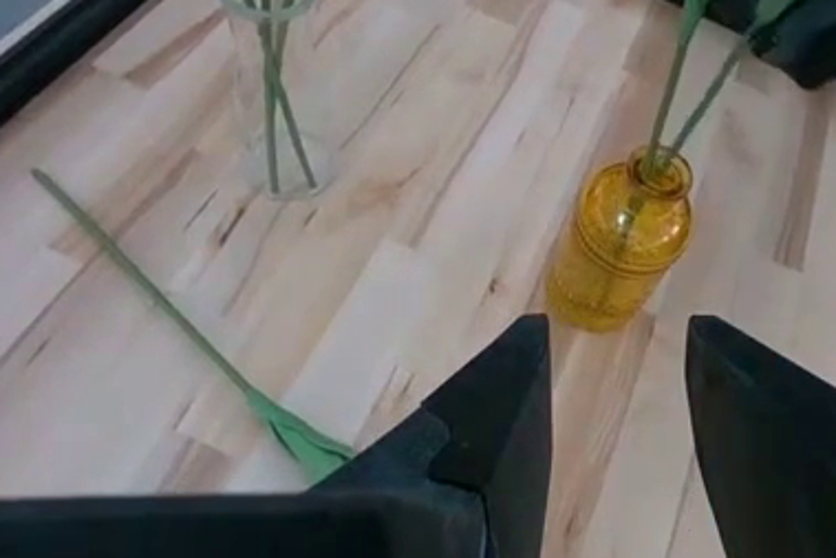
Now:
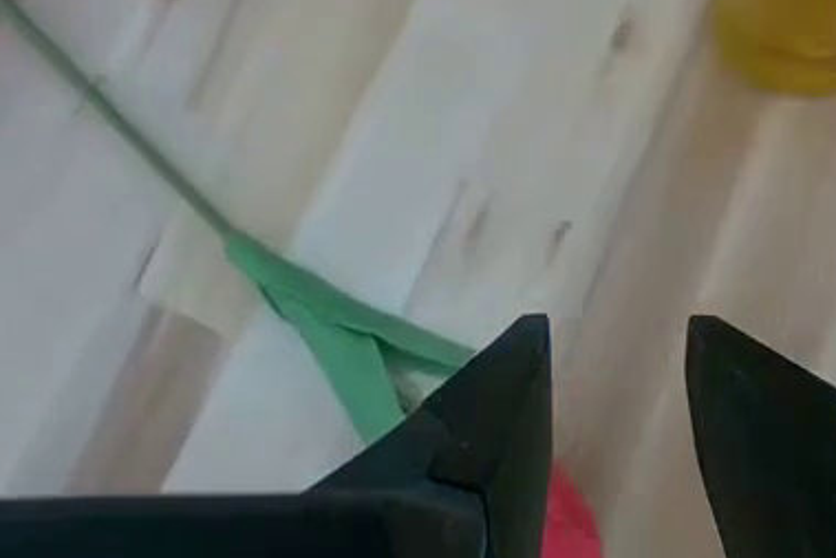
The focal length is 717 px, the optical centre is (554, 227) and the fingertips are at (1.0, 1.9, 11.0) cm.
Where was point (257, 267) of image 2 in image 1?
[268, 410]
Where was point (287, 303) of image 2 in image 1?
[288, 432]
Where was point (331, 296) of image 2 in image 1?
[311, 431]
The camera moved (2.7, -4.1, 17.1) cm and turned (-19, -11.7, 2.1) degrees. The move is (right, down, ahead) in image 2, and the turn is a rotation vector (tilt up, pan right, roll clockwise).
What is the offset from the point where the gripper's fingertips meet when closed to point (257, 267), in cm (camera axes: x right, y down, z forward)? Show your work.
In image 1: (268, 410)
Lens distortion: small
With the camera's turn undone = (268, 410) rotated by (19, 11.7, -2.1) degrees = (436, 171)
Shift in x = 436 − 257 = 179 px
Pixels from centre = 436 − 554 = -118 px
Depth = (focal length × move right − pixels from centre × move ahead) ÷ shift = (717 × 2.7 − (-118) × 17.1) ÷ 179 = (1935.9 − (-2017.8)) ÷ 179 = 3953.7 ÷ 179 = 22.1 cm
Right of the camera = (x − centre x) × depth ÷ focal length = (257 − 554) × 22.1 ÷ 717 = -9.2 cm
Down from the camera = (y − centre y) × depth ÷ focal length = (267 − 227) × 22.1 ÷ 717 = 1.2 cm
Offset = (right, down, depth) − fingertips = (-9.2, 1.2, 22.1) − (1.0, 1.9, 11.0) = (-10.2, -0.7, 11.1) cm
Is that point where the fingertips would close? no
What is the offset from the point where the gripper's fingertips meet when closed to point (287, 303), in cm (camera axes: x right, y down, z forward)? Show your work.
In image 1: (288, 432)
Lens distortion: small
With the camera's turn undone = (288, 432) rotated by (19, 11.7, -2.1) degrees = (455, 190)
Shift in x = 455 − 287 = 168 px
Pixels from centre = 455 − 554 = -99 px
Depth = (focal length × move right − pixels from centre × move ahead) ÷ shift = (717 × 2.7 − (-99) × 17.1) ÷ 168 = (1935.9 − (-1692.9)) ÷ 168 = 3628.8 ÷ 168 = 21.6 cm
Right of the camera = (x − centre x) × depth ÷ focal length = (287 − 554) × 21.6 ÷ 717 = -8.0 cm
Down from the camera = (y − centre y) × depth ÷ focal length = (303 − 227) × 21.6 ÷ 717 = 2.3 cm
Offset = (right, down, depth) − fingertips = (-8.0, 2.3, 21.6) − (1.0, 1.9, 11.0) = (-9.0, 0.4, 10.6) cm
Is that point where the fingertips would close? no
